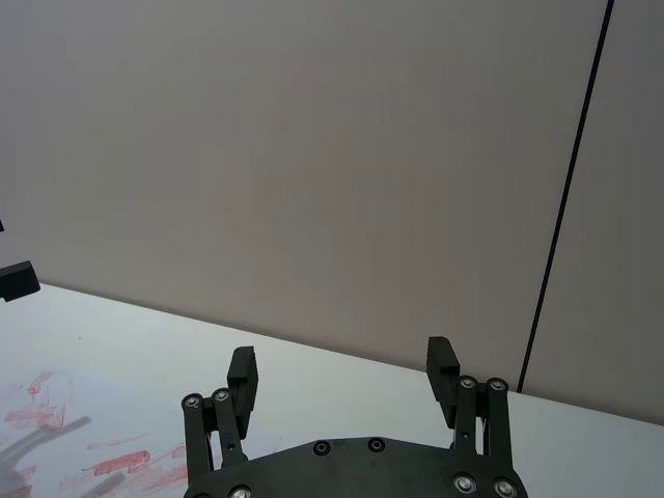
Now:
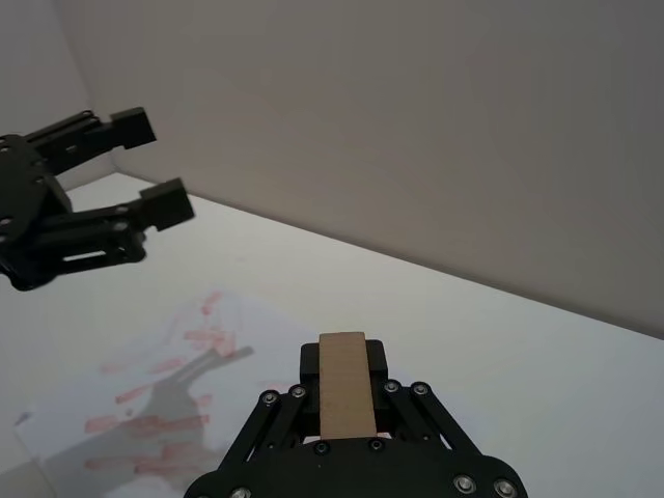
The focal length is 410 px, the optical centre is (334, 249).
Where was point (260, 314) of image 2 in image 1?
[95, 386]
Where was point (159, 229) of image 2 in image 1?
[6, 300]
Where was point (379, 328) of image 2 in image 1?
[209, 384]
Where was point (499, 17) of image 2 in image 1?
[286, 145]
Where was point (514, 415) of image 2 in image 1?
[312, 434]
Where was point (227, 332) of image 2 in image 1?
[59, 407]
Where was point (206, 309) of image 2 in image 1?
[34, 389]
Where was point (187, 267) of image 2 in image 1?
[12, 351]
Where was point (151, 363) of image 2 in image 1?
out of view
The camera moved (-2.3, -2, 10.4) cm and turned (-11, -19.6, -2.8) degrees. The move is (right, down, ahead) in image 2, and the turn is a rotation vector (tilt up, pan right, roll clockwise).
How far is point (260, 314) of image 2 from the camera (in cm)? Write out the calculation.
Match in image 1: (95, 386)
Lens distortion: small
With the camera's turn undone = (95, 386) rotated by (11, 19.6, 2.8) degrees = (259, 285)
Parallax in y = 285 - 314 = -29 px
Pixels from centre = 285 - 249 = 36 px
Depth = (focal length * move down - pixels from centre * move ahead) / parallax = (410 * (-2) - 36 * 10.4) / (-29) = (-820 - 374.4) / (-29) = -1194.4 / (-29) = 41.2 cm
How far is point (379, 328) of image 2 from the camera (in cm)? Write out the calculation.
Match in image 1: (209, 384)
Lens distortion: small
With the camera's turn undone = (209, 384) rotated by (11, 19.6, 2.8) degrees = (351, 294)
Parallax in y = 294 - 328 = -34 px
Pixels from centre = 294 - 249 = 45 px
Depth = (focal length * move down - pixels from centre * move ahead) / parallax = (410 * (-2) - 45 * 10.4) / (-34) = (-820 - 468) / (-34) = -1288 / (-34) = 37.9 cm
